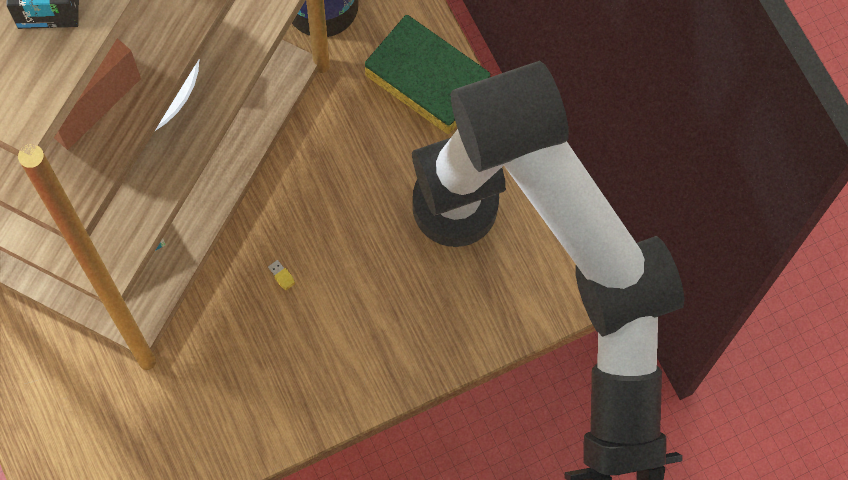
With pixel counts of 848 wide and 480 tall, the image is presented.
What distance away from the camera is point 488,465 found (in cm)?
228.7

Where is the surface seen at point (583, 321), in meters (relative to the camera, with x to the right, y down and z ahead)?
(0.156, 0.080, 1.636)

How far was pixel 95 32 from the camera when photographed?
113.0 cm

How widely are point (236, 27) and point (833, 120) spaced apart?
21.10 inches

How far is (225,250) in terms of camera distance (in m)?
1.654

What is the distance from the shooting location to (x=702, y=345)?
210.6 centimetres

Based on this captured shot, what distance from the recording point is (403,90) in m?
1.679

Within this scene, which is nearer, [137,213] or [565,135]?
[565,135]

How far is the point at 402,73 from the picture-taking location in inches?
66.34

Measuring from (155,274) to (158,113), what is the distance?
13.86 inches

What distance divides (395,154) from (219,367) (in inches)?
10.95

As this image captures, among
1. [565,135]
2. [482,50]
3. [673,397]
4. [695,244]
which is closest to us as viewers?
[565,135]

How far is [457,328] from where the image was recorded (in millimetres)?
1632

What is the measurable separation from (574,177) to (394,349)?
0.398 metres

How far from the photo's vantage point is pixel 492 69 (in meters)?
2.475

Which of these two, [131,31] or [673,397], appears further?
[673,397]

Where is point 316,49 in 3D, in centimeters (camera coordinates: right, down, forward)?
(-10.7, -18.9, 166.3)
